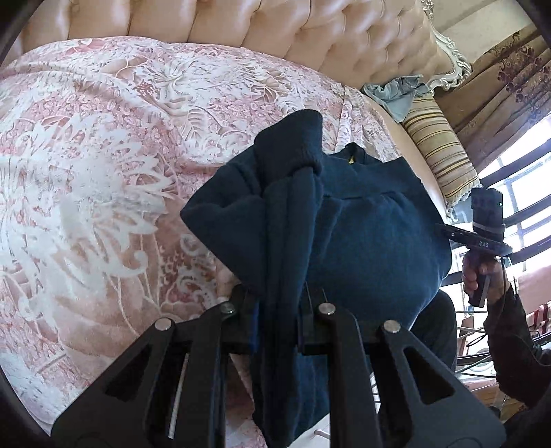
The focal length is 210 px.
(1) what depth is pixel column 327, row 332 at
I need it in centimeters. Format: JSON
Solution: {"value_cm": 7.0}
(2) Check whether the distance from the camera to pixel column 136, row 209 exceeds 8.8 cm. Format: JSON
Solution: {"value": true}
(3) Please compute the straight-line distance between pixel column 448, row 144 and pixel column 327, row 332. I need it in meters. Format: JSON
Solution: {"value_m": 0.931}
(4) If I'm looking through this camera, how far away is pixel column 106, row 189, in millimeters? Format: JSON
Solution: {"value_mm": 115}
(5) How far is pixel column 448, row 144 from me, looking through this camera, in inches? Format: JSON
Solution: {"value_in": 24.3}
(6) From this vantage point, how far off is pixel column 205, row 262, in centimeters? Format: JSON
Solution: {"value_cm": 14.1}
